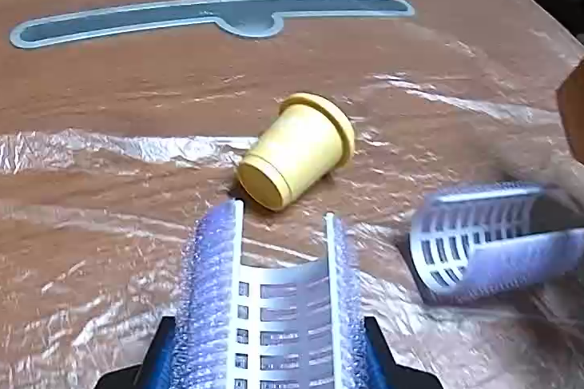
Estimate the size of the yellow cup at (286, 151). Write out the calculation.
True span ≈ 4.7 cm
Edge pixels: (241, 185), (341, 112)
Span in pixels = √((341 - 241)² + (185 - 112)²) = 124 px
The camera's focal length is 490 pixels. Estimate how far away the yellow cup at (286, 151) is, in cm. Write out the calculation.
Depth = focal length × true span / span in pixels = 490 × 4.7 / 124 = 18.6 cm
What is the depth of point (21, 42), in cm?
22.7
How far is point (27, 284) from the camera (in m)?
0.15
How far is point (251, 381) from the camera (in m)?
0.10
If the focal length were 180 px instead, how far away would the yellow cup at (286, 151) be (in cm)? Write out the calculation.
Depth = focal length × true span / span in pixels = 180 × 4.7 / 124 = 6.8 cm
